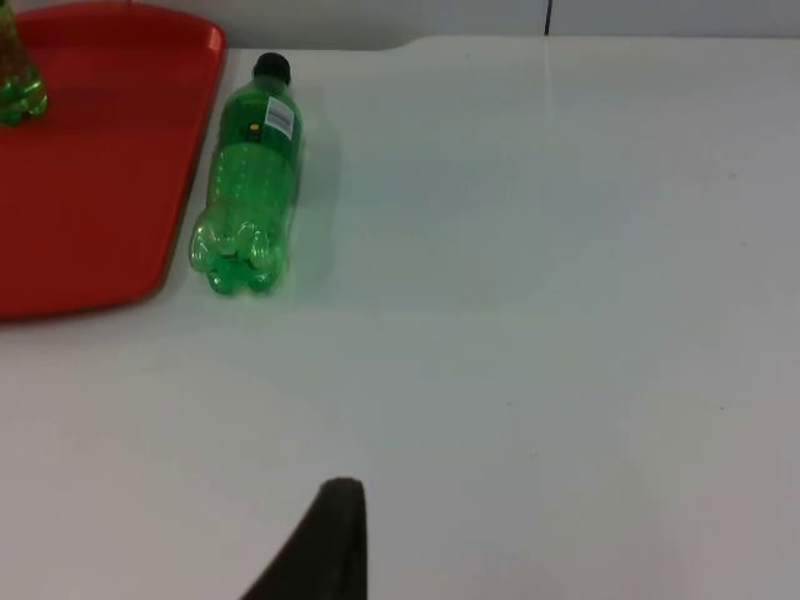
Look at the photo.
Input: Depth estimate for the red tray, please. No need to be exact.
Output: It's 59 centimetres away.
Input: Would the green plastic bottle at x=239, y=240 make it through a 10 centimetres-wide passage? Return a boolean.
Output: True
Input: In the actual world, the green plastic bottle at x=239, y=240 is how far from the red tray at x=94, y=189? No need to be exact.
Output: Approximately 17 centimetres.
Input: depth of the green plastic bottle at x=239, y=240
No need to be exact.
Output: 49 centimetres from the camera.
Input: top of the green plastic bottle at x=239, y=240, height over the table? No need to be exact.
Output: Its top is 6 centimetres up.
